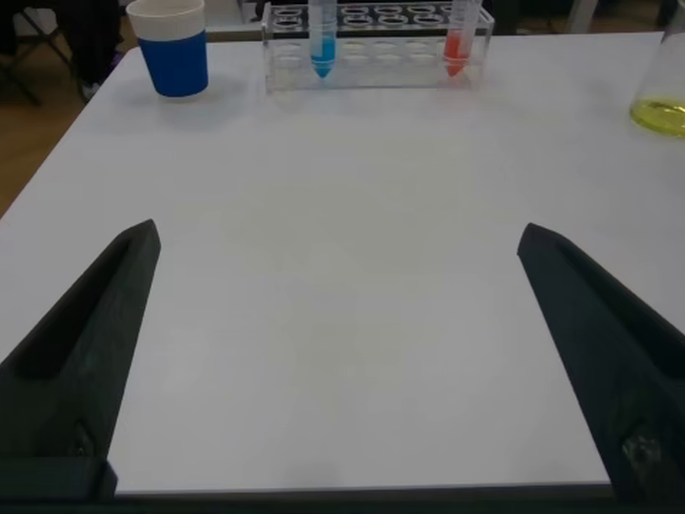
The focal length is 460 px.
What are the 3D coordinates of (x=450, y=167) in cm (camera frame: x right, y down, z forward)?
(9.2, -7.7, 40.8)

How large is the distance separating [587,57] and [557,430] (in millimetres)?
528

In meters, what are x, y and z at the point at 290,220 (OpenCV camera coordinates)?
(-0.040, -0.028, 0.349)

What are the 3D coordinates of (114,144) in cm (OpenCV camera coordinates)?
(-21.7, -10.7, 42.1)

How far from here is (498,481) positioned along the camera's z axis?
0.22m

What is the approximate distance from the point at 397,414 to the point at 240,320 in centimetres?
10.7

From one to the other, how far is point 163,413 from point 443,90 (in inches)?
17.31

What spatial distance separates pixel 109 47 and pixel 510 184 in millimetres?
2218

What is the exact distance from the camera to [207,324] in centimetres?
27.5

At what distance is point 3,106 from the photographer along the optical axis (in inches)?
79.29

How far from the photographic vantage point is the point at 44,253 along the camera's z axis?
314 mm

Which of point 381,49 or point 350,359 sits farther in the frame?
point 381,49

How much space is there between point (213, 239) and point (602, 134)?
0.38 m

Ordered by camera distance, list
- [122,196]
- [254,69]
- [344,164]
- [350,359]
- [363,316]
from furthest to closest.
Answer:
[254,69]
[344,164]
[122,196]
[363,316]
[350,359]

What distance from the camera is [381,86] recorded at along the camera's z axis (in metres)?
0.52

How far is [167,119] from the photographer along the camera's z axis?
1.504 feet

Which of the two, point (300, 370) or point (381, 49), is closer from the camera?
point (300, 370)

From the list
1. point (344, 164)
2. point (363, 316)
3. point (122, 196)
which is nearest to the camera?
point (363, 316)

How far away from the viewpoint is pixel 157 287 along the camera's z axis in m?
0.29

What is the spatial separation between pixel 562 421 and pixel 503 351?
0.05 metres

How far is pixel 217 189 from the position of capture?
37.5 cm

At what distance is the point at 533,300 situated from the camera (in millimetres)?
300

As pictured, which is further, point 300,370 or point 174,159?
point 174,159
